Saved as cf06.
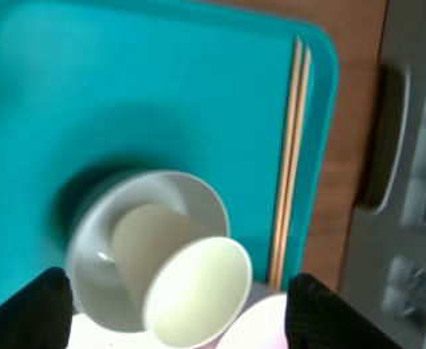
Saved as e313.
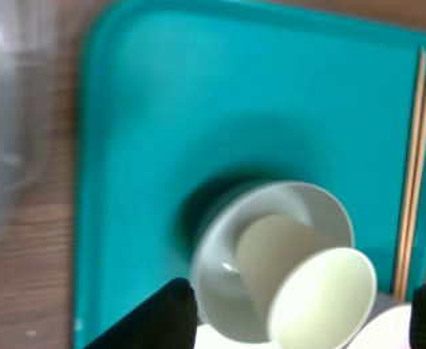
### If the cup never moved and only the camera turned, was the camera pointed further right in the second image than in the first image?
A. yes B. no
B

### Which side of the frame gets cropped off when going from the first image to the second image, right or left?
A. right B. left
A

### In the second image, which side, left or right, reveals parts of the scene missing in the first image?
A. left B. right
A

